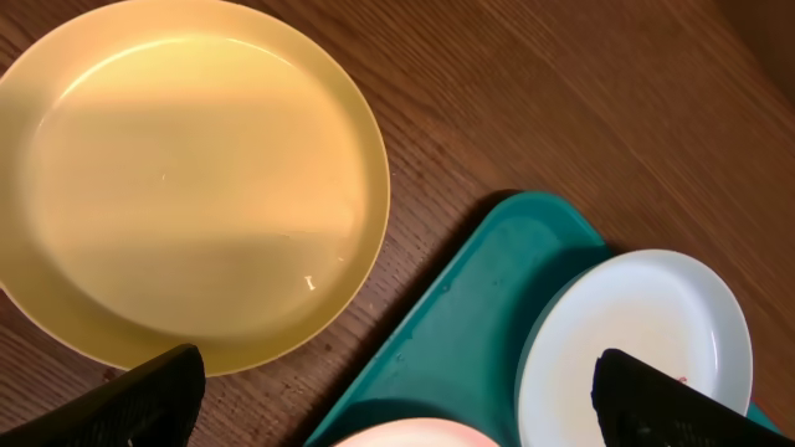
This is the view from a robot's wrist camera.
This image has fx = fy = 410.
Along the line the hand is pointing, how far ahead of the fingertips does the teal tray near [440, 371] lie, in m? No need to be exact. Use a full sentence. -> In the gripper's forward direction, the gap from the tips to the teal tray near [440, 371] measures 0.11 meters.
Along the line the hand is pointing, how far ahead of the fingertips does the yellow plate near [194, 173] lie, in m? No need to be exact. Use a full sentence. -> In the gripper's forward direction, the gap from the tips to the yellow plate near [194, 173] measures 0.13 meters.
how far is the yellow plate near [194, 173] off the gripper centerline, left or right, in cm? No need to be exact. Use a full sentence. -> I need to move sideways to line up with the yellow plate near [194, 173], and the move is 11 centimeters to the left.
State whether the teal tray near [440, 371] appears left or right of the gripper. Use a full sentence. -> In this image, the teal tray near [440, 371] sits on the gripper's right.
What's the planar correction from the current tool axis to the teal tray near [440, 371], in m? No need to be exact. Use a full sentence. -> The alignment correction needed for the teal tray near [440, 371] in the tool frame is 0.03 meters to the right and 0.12 meters down.
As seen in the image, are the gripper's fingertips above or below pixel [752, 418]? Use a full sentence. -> In the image, the gripper's fingertips are above pixel [752, 418].
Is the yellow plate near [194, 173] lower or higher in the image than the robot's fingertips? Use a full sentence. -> The yellow plate near [194, 173] is higher in the image.
